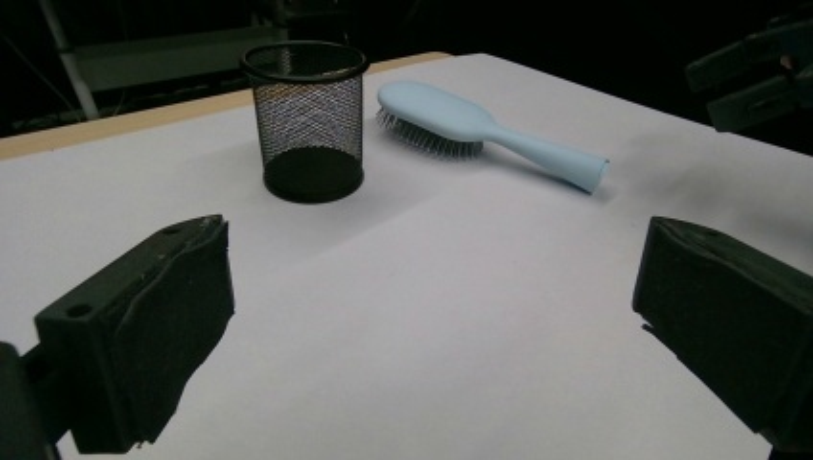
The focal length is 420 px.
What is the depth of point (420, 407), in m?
0.198
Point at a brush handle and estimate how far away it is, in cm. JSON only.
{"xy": [566, 161], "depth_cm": 35.2}
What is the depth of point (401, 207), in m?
0.328
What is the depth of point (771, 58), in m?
0.301
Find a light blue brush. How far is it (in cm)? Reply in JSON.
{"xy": [436, 119], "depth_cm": 37.1}
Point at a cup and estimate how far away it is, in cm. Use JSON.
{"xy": [315, 146], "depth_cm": 29.5}
